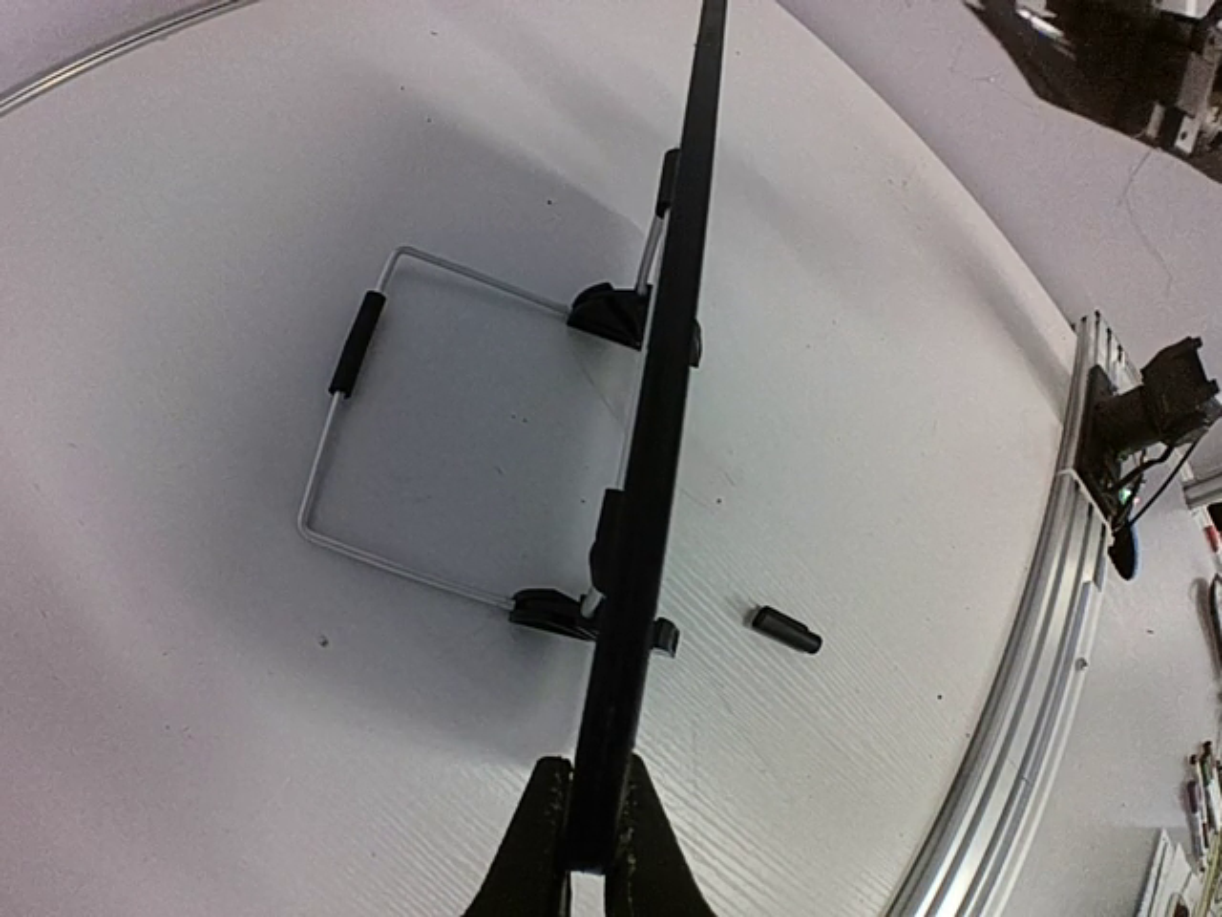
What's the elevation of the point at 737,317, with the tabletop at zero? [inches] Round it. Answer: 0
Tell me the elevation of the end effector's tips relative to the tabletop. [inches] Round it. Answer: 7
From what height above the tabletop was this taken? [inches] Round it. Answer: 11
